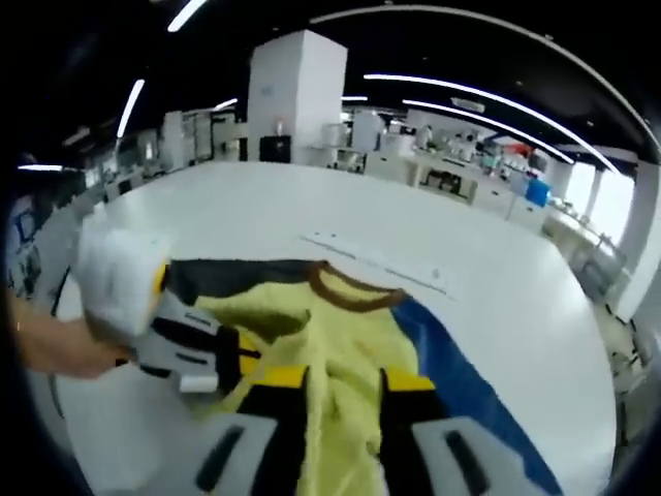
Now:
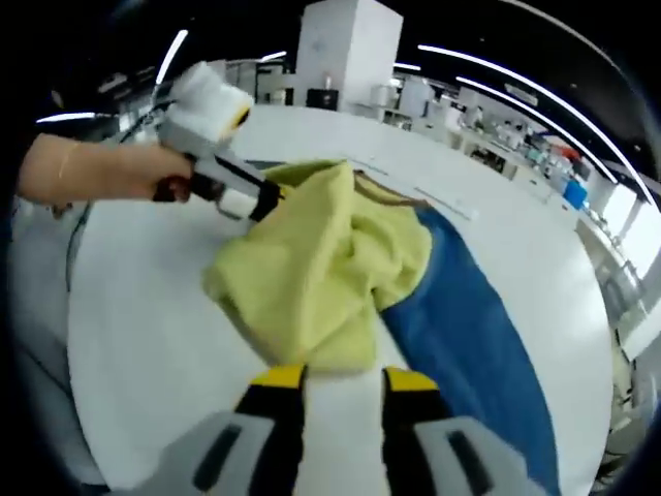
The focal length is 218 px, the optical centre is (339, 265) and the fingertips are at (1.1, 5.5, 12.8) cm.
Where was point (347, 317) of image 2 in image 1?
[347, 485]
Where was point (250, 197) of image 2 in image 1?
[209, 377]
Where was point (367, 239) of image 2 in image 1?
[348, 393]
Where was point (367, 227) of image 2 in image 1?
[345, 377]
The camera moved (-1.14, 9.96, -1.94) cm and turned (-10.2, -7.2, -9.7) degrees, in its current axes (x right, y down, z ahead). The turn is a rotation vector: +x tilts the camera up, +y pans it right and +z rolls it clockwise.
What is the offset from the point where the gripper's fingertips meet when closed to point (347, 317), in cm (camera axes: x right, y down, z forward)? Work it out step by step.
Same point in image 1: (347, 485)
Lens distortion: too large to triangulate
Depth by eye ≈ 14.7 cm
Right of the camera = (x - centre x) × depth / focal length = (347 - 339) × 14.7 / 218 = 0.5 cm
Down from the camera = (y - centre y) × depth / focal length = (317 - 265) × 14.7 / 218 = 3.5 cm
Offset = (right, down, depth) - fingertips = (0.5, 3.5, 14.7) - (1.1, 5.5, 12.8) = (-0.6, -2.0, 1.9) cm
Between the fingers? no
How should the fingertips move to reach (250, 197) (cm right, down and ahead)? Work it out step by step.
Same point in image 1: (209, 377)
Lens distortion: too large to triangulate
Depth by eye ≈ 16.5 cm
Right of the camera ≈ -7.5 cm
Down from the camera ≈ -5.7 cm
Offset = (right, down, depth) - fingertips = (-7.5, -5.7, 16.5) - (1.1, 5.5, 12.8) = (-8.6, -11.2, 3.7) cm
Between the fingers? no
